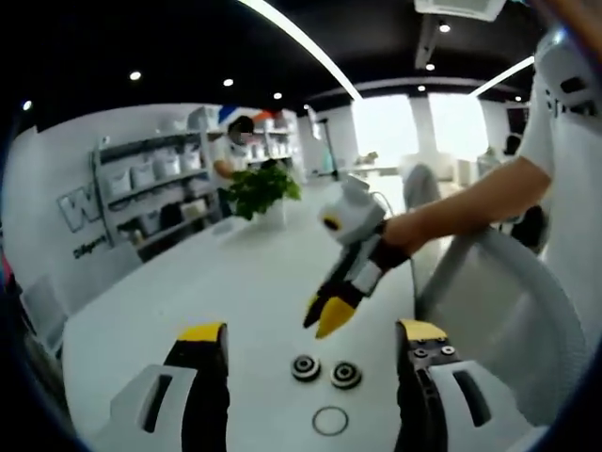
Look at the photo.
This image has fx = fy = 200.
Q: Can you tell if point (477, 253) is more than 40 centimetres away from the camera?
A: No.
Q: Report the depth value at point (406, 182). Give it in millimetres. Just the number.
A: 979
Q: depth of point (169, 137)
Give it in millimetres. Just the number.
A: 1748
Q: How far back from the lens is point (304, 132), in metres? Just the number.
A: 5.017
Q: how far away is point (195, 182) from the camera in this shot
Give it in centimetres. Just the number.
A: 257.6
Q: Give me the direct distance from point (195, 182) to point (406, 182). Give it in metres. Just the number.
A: 2.767
